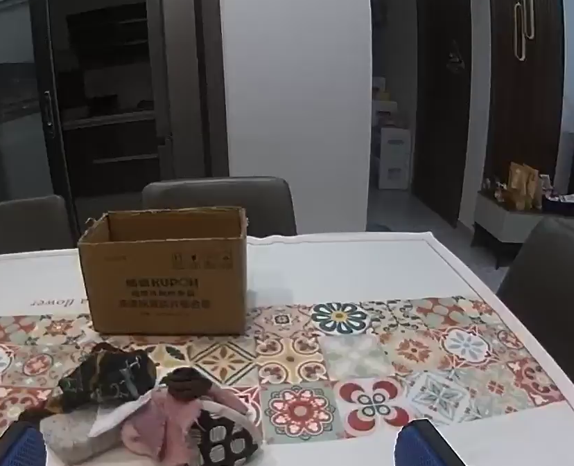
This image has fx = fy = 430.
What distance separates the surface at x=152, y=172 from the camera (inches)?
140.9
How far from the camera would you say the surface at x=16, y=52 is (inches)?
58.6
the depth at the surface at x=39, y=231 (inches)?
36.6
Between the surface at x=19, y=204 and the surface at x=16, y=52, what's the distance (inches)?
41.6
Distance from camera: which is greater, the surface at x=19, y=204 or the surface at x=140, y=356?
surface at x=19, y=204
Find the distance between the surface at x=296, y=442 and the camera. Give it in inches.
16.7
